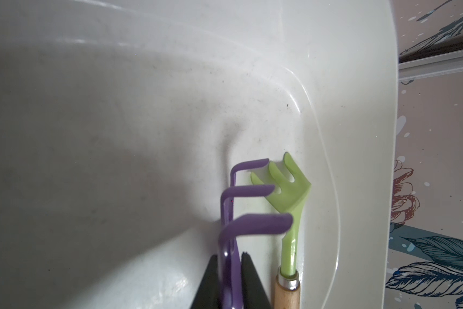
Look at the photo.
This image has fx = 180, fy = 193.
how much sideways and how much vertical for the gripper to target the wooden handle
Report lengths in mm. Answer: Right by 49 mm / down by 89 mm.
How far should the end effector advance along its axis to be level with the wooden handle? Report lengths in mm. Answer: 30 mm.
